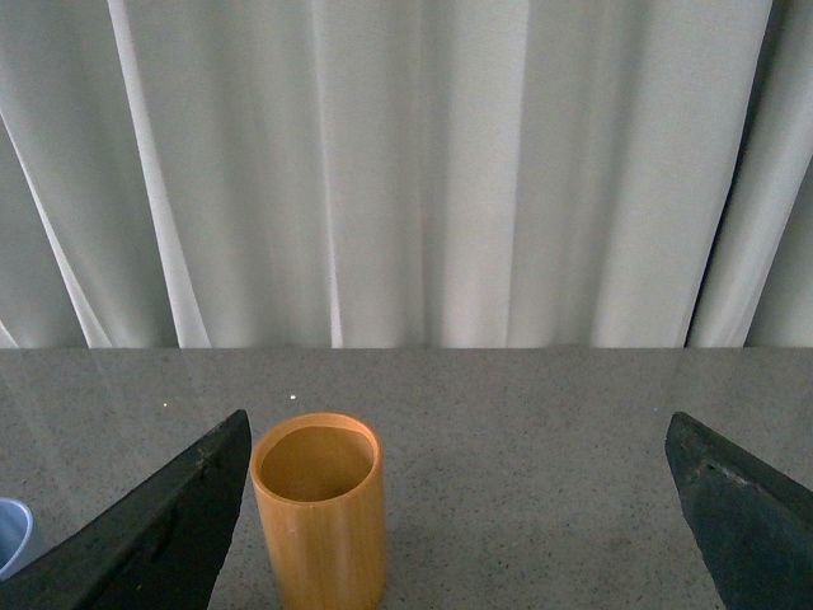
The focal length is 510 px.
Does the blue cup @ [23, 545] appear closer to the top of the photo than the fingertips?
no

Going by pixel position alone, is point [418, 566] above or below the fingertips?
below

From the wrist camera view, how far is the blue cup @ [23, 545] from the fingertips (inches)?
12.4 in

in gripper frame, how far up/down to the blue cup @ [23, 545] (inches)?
down by 7.5 in

